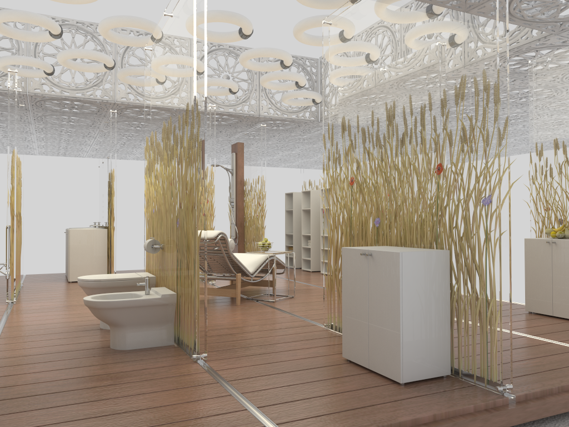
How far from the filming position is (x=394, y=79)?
3307mm

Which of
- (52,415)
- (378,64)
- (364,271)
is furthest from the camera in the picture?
(378,64)

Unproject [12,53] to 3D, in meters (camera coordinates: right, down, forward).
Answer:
(-3.97, -2.33, 7.19)

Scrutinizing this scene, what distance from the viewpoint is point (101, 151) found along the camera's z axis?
8614 mm

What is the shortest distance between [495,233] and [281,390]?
1.39 m

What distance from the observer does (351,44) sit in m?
3.78

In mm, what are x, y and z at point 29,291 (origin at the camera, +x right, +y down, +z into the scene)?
(-3360, 1020, 6485)

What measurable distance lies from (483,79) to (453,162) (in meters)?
0.47

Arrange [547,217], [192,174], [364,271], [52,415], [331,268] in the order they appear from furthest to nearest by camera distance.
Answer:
[547,217] → [331,268] → [192,174] → [364,271] → [52,415]

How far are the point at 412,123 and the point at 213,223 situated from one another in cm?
446

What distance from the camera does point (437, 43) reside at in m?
2.95

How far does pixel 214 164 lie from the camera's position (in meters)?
7.13

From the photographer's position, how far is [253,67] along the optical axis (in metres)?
6.76

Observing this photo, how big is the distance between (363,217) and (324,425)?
1.76 metres

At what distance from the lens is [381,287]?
2.83 metres

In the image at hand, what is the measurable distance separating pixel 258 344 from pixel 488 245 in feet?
5.90

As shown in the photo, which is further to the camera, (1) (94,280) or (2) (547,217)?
(2) (547,217)

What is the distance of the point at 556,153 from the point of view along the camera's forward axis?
195 inches

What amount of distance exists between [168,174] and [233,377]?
1.72 meters

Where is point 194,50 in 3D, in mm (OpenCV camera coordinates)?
(-580, -1050, 3184)

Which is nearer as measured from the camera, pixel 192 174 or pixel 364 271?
pixel 364 271

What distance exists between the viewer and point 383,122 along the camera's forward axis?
3420 millimetres

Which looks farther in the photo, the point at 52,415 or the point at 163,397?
the point at 163,397
